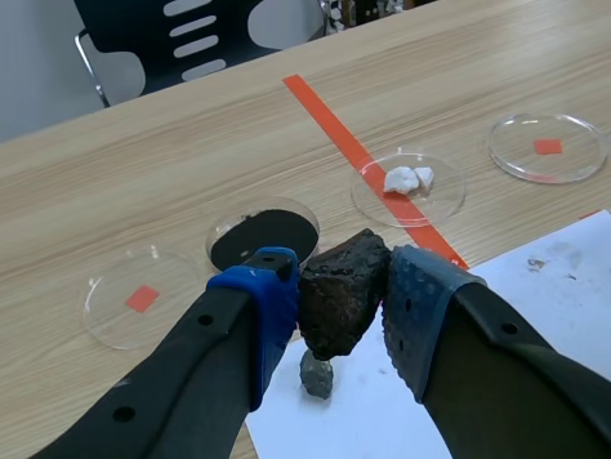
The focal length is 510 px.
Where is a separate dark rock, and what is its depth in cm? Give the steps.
Pixel: (315, 373)
Endpoints: (300, 375), (333, 375)
Apparent size = 333 − 300 = 33 px
Real size ≈ 1.9 cm
Depth = focal length × real size ÷ apparent size = 510 × 1.9 ÷ 33 = 29.4 cm
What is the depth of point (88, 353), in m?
0.350
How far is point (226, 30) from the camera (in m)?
1.163
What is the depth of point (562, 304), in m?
0.325
